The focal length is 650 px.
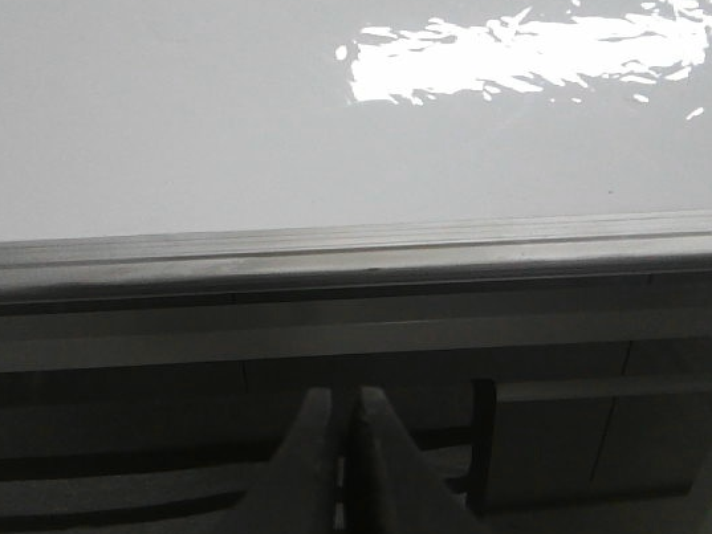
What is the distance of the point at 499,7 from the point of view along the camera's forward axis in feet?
0.85

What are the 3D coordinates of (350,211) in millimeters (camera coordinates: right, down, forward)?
(-2, -21, 242)

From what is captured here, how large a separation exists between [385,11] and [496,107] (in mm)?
59

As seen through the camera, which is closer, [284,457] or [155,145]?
[284,457]

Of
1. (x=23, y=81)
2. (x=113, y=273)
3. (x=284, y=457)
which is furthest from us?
(x=23, y=81)

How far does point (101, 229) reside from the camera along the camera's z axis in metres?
0.24

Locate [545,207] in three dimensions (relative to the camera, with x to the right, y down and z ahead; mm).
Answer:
(71, -22, 246)

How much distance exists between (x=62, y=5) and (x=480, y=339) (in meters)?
0.21

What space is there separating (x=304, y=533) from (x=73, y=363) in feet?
0.69

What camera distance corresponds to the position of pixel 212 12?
0.25 m

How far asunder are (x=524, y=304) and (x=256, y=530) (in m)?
0.20

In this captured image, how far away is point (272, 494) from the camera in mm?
79

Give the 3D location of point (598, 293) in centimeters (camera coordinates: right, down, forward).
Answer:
(9.2, 1.0, 25.2)

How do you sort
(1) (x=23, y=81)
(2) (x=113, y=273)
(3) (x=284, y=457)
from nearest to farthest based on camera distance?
(3) (x=284, y=457) < (2) (x=113, y=273) < (1) (x=23, y=81)

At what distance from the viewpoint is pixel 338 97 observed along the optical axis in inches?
9.84

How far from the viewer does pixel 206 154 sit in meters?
0.24

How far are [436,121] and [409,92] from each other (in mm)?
16

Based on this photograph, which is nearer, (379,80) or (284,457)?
(284,457)

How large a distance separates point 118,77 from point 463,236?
0.14m

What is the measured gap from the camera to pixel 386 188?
0.803ft

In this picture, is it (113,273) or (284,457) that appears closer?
(284,457)

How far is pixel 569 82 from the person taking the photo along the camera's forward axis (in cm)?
25.6

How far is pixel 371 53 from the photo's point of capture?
0.833 ft
